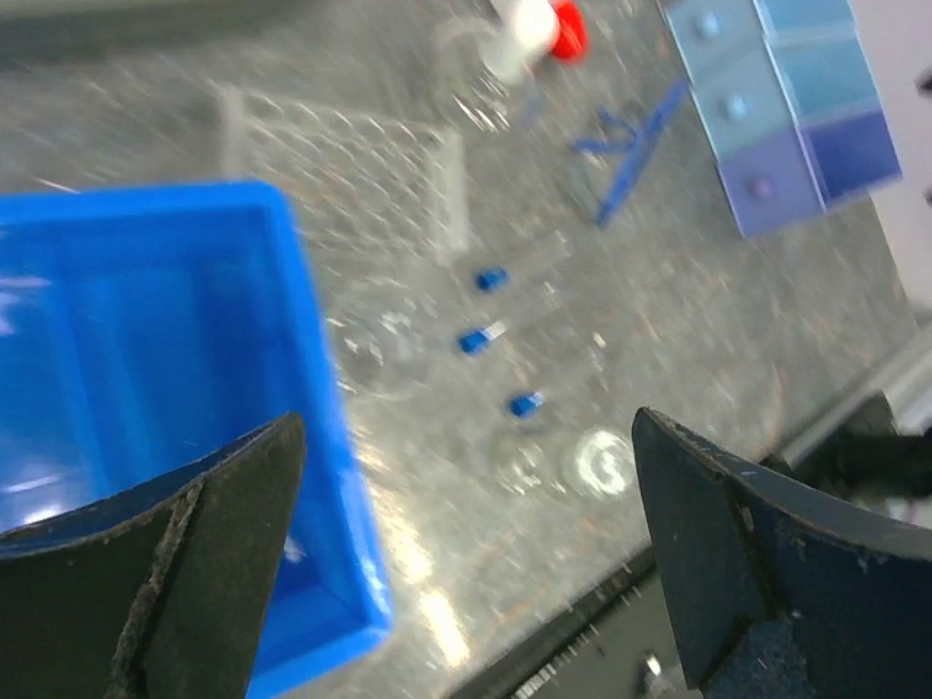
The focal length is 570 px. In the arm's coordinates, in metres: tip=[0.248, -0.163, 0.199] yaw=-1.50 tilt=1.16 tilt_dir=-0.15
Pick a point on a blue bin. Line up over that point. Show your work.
Blue bin: pixel (163, 328)
Spot straight below the gripper: (356, 447)
Offset right in the image: about -0.080 m
Offset up in the image: about 0.061 m
Image right, in the arm's axes = (cos(yaw), sin(yaw)) = (cos(-1.50), sin(-1.50)) = (0.071, -0.997)
Image up, in the arm's axes = (-sin(yaw), cos(yaw)) = (0.997, 0.071)
Move = offset right * image right + offset up * image up = -0.080 * (0.071, -0.997) + 0.061 * (0.997, 0.071) = (0.055, 0.084) m
New position = tip + move = (0.248, -0.163) + (0.055, 0.084) = (0.303, -0.079) m
Distance to move = sqrt(0.055^2 + 0.084^2) = 0.100 m
Lined up already (within 0.02 m)? 0.100 >= 0.02, so no
